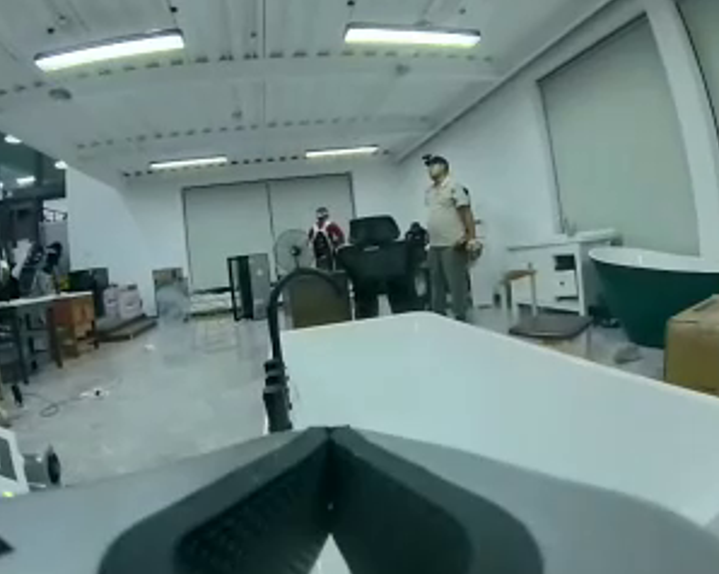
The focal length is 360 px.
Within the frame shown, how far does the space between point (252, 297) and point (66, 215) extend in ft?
10.640

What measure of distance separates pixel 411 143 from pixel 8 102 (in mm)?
5242

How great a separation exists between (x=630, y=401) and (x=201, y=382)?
2.873 m

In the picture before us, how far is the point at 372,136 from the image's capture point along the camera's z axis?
500.2cm

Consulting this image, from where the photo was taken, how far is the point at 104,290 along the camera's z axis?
15.983 feet

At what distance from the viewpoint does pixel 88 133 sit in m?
3.745

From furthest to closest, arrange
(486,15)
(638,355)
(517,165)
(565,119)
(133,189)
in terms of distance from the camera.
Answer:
(133,189)
(517,165)
(565,119)
(486,15)
(638,355)

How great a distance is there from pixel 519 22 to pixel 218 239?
462.8 cm

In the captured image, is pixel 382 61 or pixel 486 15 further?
pixel 382 61

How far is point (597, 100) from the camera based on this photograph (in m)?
2.802

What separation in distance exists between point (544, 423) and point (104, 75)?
13.548 ft

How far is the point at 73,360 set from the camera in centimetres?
354.8

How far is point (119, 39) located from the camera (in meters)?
1.882

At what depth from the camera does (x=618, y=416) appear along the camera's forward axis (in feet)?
2.212

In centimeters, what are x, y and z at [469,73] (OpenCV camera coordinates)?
(122.1, -226.8, 348.3)

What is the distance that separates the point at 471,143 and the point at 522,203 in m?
1.216

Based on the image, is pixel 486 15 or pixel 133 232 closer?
pixel 486 15

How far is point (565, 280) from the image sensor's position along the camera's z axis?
9.979ft

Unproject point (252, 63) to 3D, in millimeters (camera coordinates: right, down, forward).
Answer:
(-1008, -2137, 3015)

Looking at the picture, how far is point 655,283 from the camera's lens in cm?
201.9

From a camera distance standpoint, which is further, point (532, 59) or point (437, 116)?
point (437, 116)

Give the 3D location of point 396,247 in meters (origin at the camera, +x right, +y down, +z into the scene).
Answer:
(0.234, -0.246, 2.253)

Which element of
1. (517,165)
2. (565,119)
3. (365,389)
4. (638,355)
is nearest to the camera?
(365,389)
